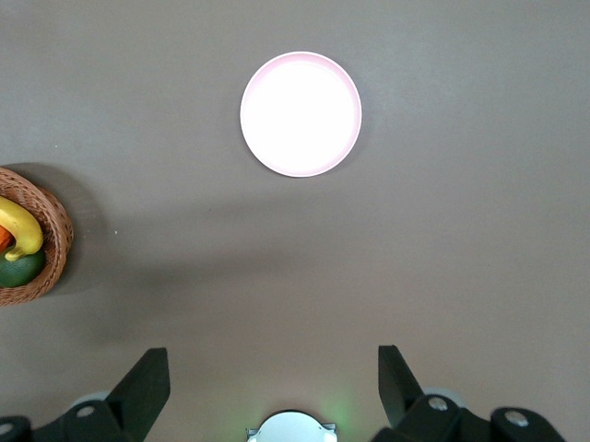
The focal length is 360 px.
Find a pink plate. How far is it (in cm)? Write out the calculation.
Position in the image: (300, 112)
Opposite edges: (300, 52), (300, 176)
Apparent size = 176 - 52 = 124 px
Real size ~ 19.7 cm
Depth = focal length * real size / apparent size = 360 * 19.7 / 124 = 57.2 cm
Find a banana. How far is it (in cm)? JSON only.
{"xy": [17, 220], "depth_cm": 55.9}
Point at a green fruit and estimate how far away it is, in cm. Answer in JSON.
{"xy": [19, 272], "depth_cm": 59.9}
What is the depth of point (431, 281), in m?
0.66
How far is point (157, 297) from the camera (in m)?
0.68
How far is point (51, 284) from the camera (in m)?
0.61
